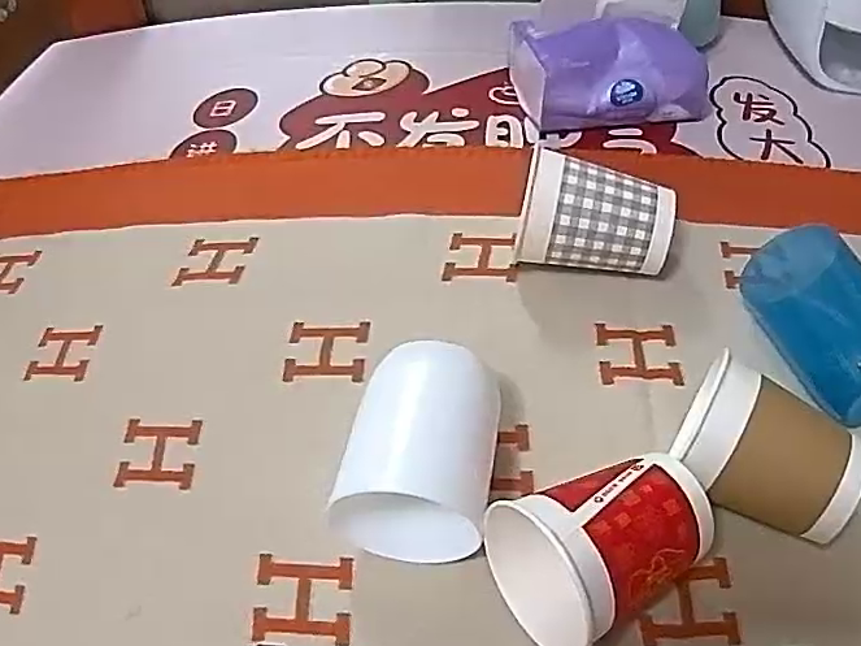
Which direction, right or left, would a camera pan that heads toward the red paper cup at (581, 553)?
right
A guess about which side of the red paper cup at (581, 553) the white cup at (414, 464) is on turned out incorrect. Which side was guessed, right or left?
right
